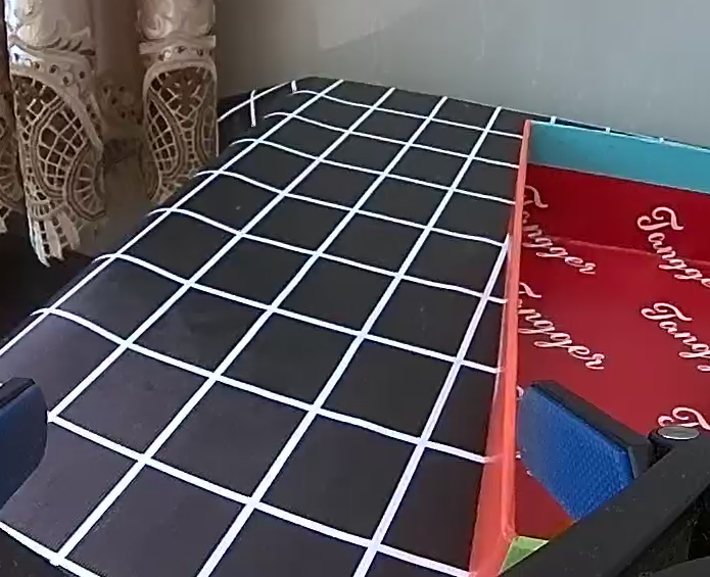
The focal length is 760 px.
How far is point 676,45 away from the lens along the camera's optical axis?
494mm

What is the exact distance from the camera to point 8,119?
0.523 metres

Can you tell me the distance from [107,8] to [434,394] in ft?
1.339

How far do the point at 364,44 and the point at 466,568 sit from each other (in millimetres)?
455

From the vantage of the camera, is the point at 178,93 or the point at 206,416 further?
the point at 178,93

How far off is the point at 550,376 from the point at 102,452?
16.1cm

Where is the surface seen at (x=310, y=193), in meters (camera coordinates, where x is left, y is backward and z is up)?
(0.023, -0.392, 0.049)

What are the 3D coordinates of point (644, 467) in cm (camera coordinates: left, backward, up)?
(-4.1, -10.1, -2.6)

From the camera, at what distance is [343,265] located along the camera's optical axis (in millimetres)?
338

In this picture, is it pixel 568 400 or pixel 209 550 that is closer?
pixel 568 400

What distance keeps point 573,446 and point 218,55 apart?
0.564 m

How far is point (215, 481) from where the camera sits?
0.231 meters

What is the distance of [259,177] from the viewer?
1.323 ft

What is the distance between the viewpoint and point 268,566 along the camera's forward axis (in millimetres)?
205

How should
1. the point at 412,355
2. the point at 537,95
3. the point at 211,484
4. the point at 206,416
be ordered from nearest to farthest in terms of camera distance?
the point at 211,484
the point at 206,416
the point at 412,355
the point at 537,95

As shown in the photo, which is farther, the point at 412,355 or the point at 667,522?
the point at 412,355

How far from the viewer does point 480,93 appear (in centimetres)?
56.3

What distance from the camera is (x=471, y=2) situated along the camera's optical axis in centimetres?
53.1

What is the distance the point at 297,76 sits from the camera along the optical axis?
1.987 ft

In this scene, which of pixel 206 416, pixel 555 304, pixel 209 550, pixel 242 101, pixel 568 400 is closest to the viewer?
pixel 568 400

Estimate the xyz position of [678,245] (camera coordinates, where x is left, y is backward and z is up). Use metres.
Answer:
(-0.159, -0.351, 0.018)

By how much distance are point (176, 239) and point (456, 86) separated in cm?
30.4

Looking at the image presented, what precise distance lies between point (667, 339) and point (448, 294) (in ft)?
0.315
